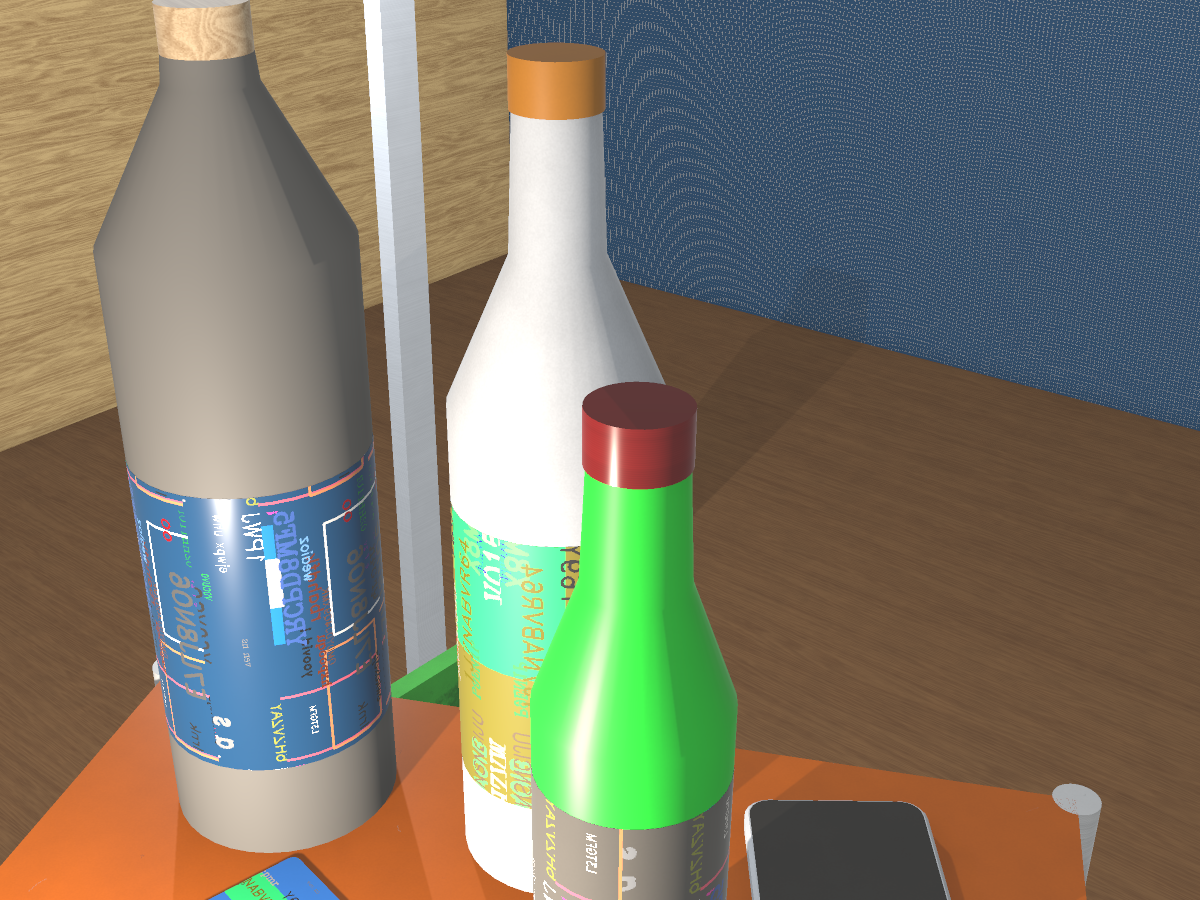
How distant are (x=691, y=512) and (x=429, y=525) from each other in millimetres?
1915

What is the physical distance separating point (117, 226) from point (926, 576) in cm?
274.3

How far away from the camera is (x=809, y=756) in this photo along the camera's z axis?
2.51 metres

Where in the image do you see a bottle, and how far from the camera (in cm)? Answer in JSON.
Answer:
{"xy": [634, 677], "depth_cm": 38.7}

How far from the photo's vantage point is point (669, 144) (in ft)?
14.39

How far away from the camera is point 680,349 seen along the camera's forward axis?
13.672ft

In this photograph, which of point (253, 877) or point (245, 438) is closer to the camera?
point (245, 438)

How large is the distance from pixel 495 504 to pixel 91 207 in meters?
3.39

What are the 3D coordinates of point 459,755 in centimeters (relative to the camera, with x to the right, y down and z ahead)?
(-5.9, 12.9, 61.0)

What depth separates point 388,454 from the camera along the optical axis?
11.650ft

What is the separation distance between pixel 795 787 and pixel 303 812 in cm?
19.8

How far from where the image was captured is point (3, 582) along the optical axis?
300.8 cm

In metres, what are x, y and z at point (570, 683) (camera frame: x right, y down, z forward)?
(-0.008, 0.064, 0.395)

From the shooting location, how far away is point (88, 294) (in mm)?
3629

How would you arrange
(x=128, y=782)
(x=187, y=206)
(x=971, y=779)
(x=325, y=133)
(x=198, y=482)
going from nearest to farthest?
(x=187, y=206), (x=198, y=482), (x=128, y=782), (x=971, y=779), (x=325, y=133)

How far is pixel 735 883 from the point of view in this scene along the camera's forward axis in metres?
0.54

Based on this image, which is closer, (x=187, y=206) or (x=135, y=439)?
(x=187, y=206)

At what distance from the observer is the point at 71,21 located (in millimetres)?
3386
